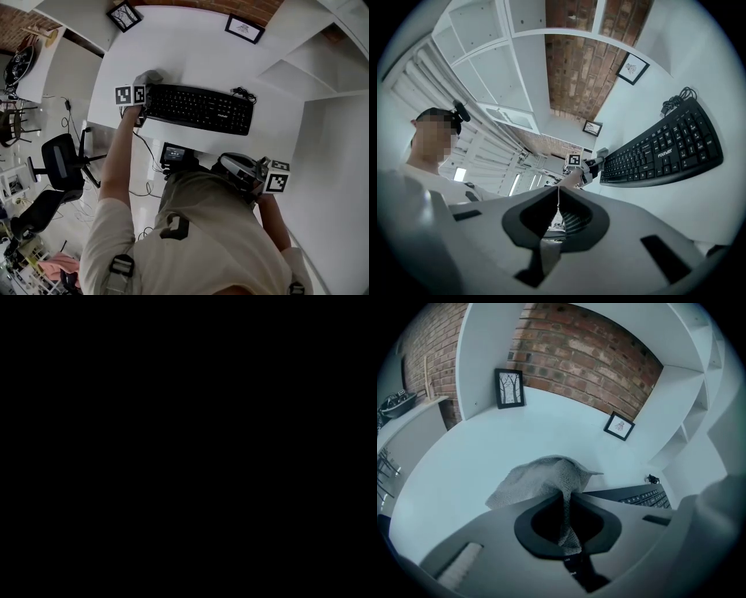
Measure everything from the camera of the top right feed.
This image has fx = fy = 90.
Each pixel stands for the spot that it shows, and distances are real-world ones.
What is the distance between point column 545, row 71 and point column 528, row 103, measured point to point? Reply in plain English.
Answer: Straight line: 23.7 centimetres.
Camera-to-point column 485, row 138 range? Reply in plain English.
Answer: It's about 178.4 centimetres away.
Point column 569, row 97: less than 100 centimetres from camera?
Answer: Yes
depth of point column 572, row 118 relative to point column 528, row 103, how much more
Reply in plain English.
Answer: My estimate is 47.8 centimetres.
